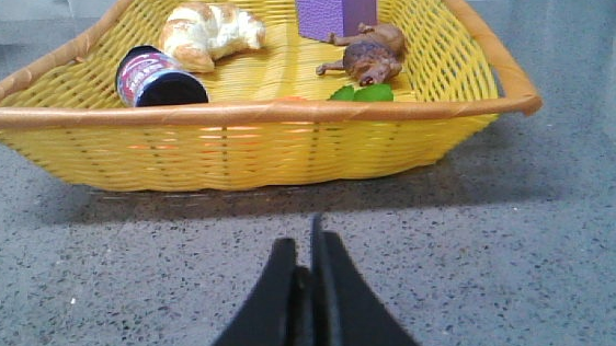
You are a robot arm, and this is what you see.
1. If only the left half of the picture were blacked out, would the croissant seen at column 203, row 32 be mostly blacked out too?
Yes
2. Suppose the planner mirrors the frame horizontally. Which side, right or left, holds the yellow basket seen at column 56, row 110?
Right
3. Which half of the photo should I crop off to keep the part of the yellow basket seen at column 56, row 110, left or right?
Right
